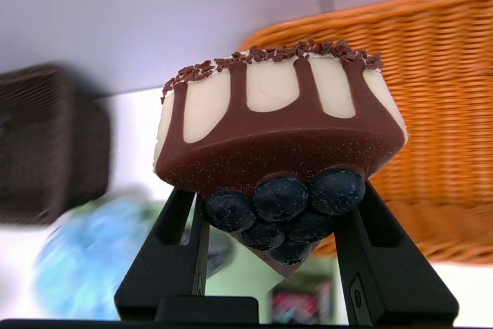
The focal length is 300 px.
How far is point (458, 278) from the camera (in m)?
0.27
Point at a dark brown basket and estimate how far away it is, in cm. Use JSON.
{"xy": [29, 134], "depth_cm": 49.8}
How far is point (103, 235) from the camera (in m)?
0.32
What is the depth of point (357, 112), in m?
0.09
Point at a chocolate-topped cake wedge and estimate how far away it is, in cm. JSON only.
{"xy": [282, 127], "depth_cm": 8.4}
